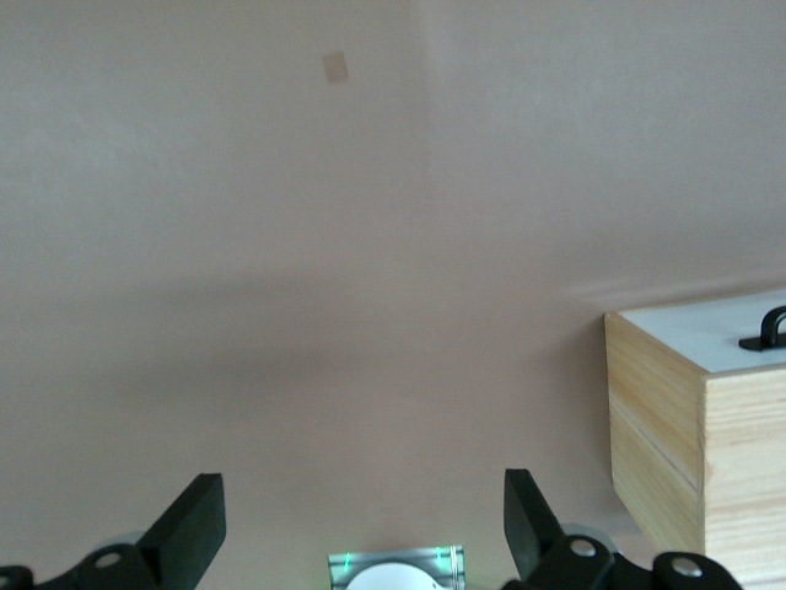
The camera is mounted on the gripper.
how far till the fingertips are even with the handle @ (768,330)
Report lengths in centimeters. About 26 cm.
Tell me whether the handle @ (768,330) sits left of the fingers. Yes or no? no
